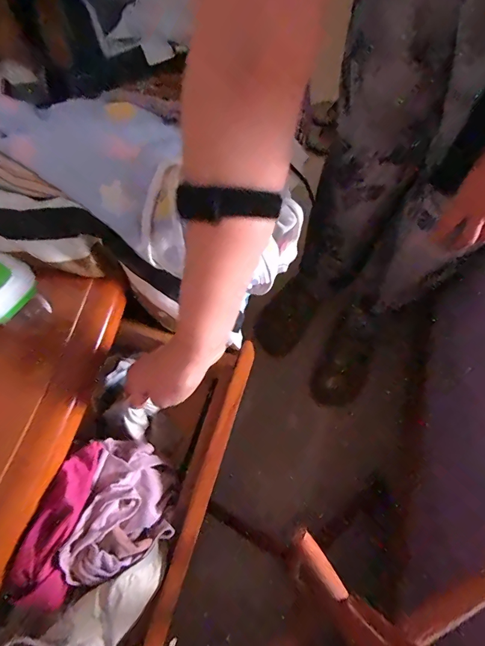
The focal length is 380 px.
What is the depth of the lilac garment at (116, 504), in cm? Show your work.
Opposite edges: (142, 441), (98, 585)
Physical span ≈ 15.2 cm
Span in the image = √((142 − 98)² + (585 − 441)²) = 151 px
Depth = focal length × physical span / span in the image = 380 × 15.2 / 151 = 38.3 cm
